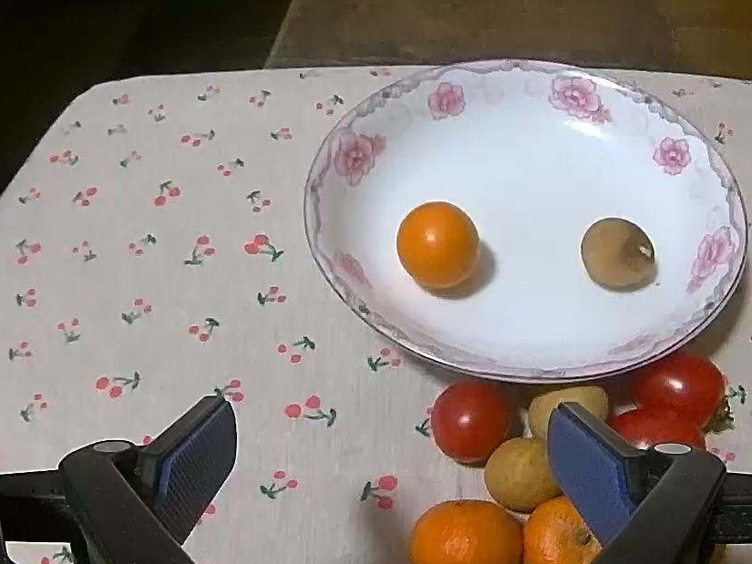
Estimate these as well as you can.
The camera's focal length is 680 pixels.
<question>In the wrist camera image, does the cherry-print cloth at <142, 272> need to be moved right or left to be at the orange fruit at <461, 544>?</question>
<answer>Right</answer>
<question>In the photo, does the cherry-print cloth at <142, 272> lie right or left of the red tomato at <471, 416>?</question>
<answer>Left</answer>
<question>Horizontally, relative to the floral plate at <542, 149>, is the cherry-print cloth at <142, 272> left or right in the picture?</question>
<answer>Left</answer>
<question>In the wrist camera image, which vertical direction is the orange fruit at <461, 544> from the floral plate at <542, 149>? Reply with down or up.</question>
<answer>Down</answer>
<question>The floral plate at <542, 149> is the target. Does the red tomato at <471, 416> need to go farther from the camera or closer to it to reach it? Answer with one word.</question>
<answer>Farther</answer>
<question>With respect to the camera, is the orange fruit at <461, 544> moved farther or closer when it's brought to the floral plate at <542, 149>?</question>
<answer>Farther</answer>
